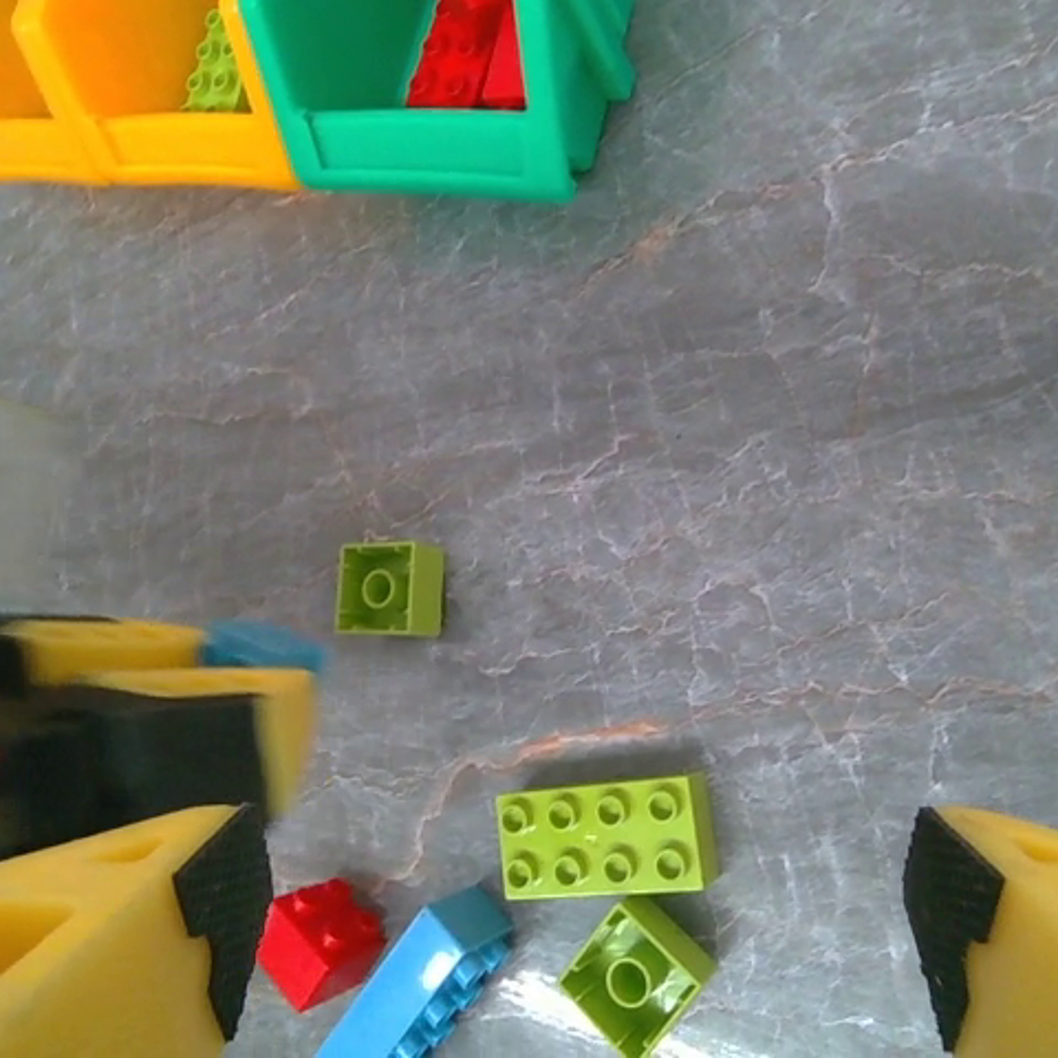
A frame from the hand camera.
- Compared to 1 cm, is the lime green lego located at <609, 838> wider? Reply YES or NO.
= YES.
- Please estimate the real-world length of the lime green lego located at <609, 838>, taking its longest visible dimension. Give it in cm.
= 6.6
